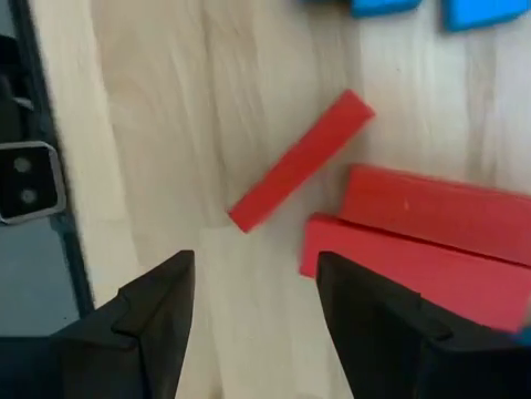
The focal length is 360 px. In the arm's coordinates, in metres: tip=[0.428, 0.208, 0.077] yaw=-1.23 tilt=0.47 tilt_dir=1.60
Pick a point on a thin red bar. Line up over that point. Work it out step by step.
Thin red bar: at (301, 163)
Where the gripper would land: (314, 210)
Gap right in the picture ≈ -0.003 m
Gap up in the picture ≈ 0.024 m
Picture right, in the arm's axes = (cos(yaw), sin(yaw)) = (cos(-1.23), sin(-1.23)) = (0.334, -0.942)
Picture up, in the arm's axes = (-sin(yaw), cos(yaw)) = (0.942, 0.334)
Move = gap right × picture right + gap up × picture up = -0.003 × (0.334, -0.942) + 0.024 × (0.942, 0.334) = (0.022, 0.011) m
Goal = tip + move = (0.428, 0.208) + (0.022, 0.011) = (0.450, 0.219) m
Length of the move = √(0.022² + 0.011²) = 0.025 m
Lined up before the move (within 0.02 m)? 0.025 ≥ 0.02, so no
